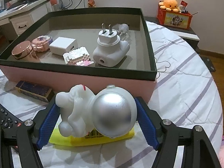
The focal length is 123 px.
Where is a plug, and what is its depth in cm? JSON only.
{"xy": [111, 48], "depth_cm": 18.5}
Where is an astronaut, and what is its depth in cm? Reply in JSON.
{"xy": [99, 113], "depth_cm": 8.7}
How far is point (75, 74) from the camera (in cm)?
14.5
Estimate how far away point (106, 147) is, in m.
0.116
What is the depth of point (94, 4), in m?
1.139
